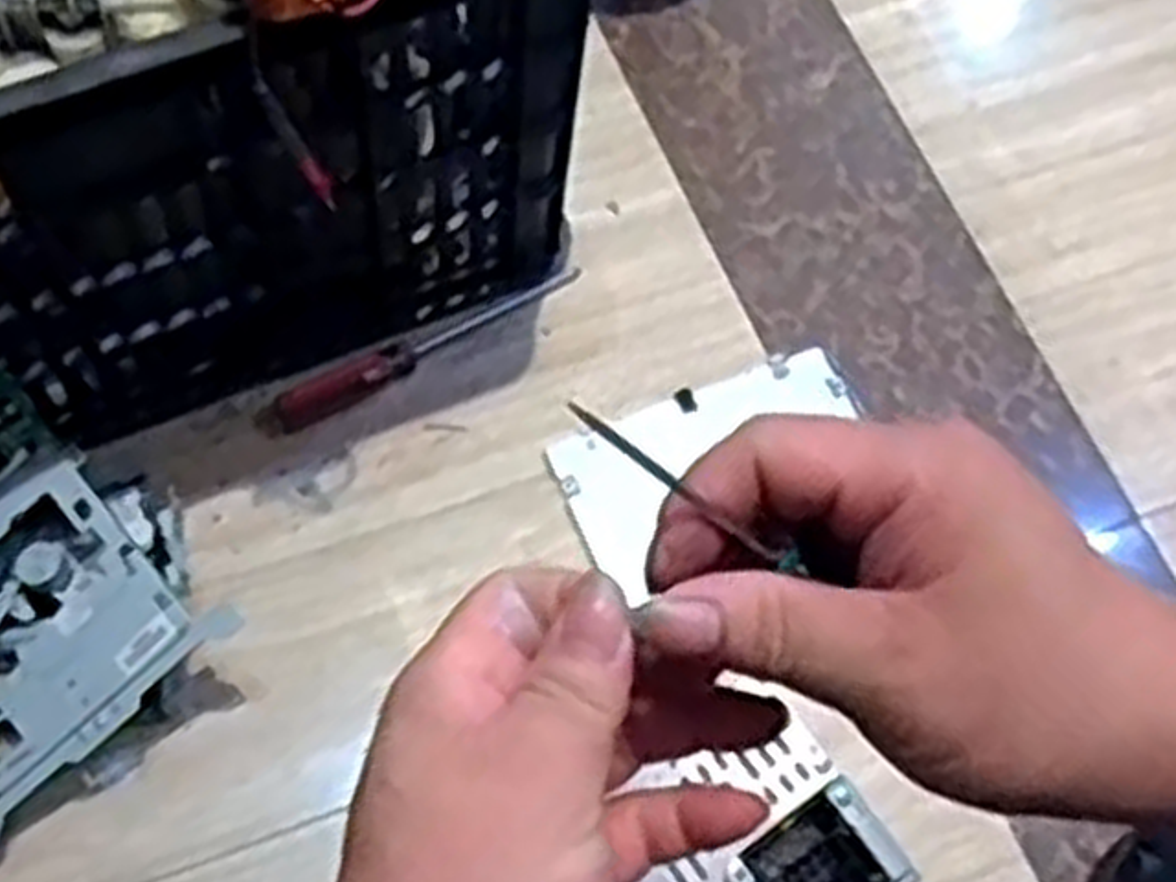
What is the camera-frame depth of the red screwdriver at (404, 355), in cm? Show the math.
Edge pixels: (259, 420), (575, 277)
Real size across the line of sight ~ 20.1 cm
Size in pixels = sqrt((575 - 259)**2 + (420 - 277)**2) = 347 px
Focal length ~ 1460 px
Distance from the camera = focal length * real size / size in pixels = 1460 * 20.1 / 347 = 84.6 cm
